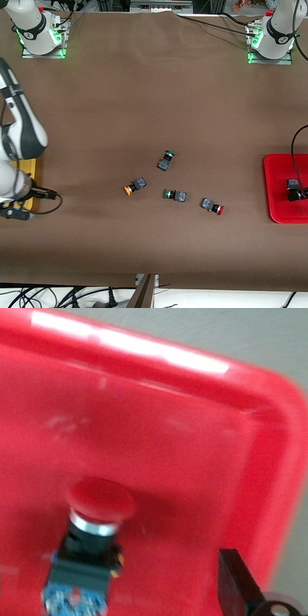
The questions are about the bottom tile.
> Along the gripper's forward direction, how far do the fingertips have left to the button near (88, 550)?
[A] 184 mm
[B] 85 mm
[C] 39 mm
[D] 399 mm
C
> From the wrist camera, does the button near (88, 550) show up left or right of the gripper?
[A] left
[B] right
A
